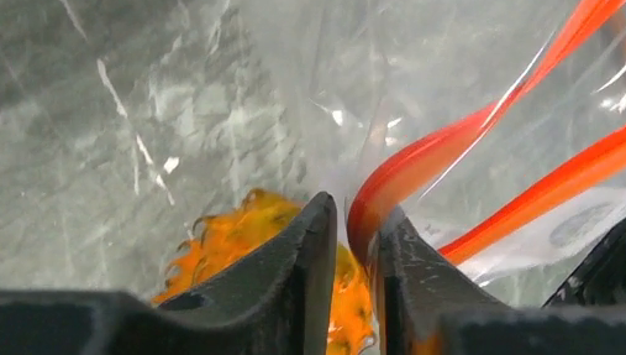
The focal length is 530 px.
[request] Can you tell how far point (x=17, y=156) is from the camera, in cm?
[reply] 26.4 cm.
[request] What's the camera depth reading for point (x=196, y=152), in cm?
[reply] 30.4 cm.
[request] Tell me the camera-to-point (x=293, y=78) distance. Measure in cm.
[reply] 33.2 cm.
